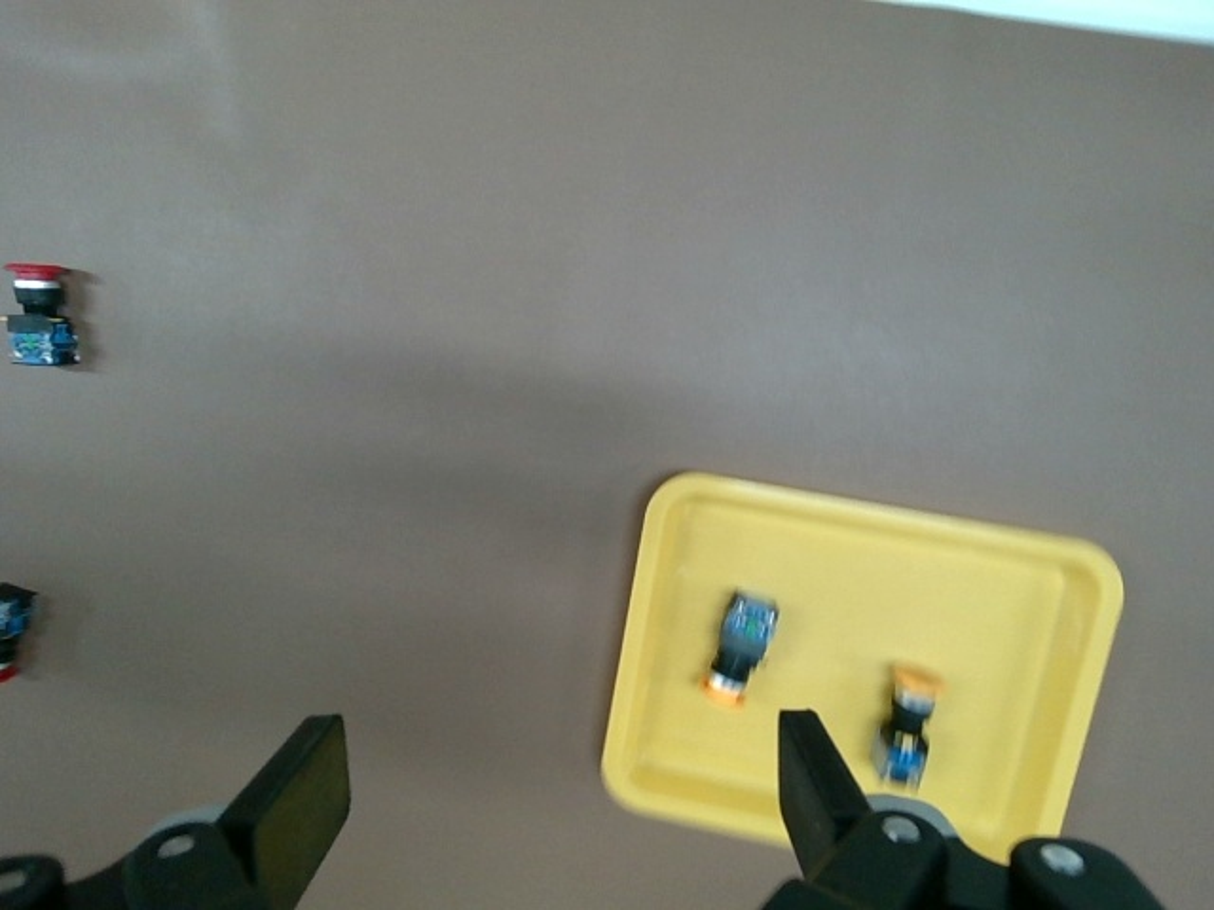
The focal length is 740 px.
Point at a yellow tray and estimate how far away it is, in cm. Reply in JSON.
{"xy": [1010, 611], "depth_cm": 53.5}
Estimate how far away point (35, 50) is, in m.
0.565
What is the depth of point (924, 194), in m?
0.506
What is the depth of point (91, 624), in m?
0.620
